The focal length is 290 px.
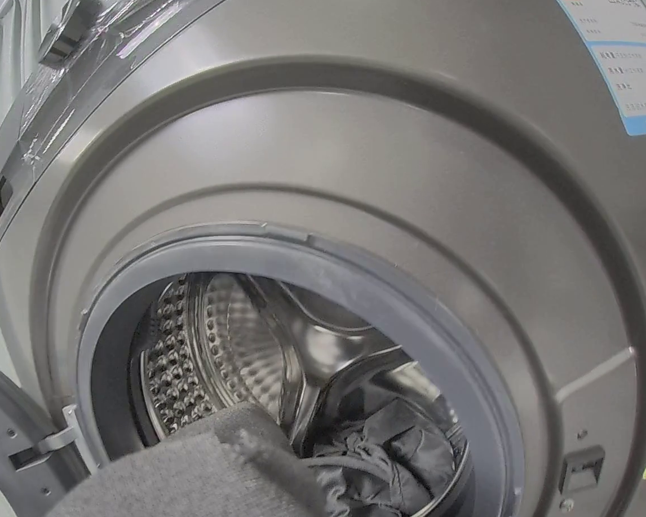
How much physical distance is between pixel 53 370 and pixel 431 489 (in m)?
0.45

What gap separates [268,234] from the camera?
126 mm

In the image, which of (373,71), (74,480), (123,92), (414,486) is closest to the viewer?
(373,71)

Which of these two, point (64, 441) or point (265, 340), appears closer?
point (64, 441)

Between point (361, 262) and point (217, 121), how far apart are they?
0.299ft

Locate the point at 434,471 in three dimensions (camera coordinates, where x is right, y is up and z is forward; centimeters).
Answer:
(16.1, -26.0, 31.7)

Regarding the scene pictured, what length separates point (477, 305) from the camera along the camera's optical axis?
0.371 ft

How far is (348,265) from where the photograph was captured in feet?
0.39

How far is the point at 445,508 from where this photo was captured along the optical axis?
0.17 m

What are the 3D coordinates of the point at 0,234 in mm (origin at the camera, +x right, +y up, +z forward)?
(-312, 45, 182)

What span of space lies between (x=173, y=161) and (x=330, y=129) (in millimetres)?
80

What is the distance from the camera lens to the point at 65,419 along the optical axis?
187 millimetres

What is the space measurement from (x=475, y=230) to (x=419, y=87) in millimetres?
56

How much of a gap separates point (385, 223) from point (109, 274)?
160 mm

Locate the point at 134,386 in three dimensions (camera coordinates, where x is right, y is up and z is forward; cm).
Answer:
(-18.1, -12.2, 22.7)

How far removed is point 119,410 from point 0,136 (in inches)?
12.51

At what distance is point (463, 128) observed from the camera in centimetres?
10.6

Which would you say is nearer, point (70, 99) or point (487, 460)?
point (487, 460)

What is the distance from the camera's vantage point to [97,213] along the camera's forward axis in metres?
0.15

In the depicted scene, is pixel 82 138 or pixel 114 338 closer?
pixel 82 138

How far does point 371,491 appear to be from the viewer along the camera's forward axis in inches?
11.37

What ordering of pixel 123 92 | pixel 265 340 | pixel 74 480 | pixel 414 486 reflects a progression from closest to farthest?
pixel 123 92
pixel 74 480
pixel 414 486
pixel 265 340

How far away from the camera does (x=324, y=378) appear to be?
417 millimetres
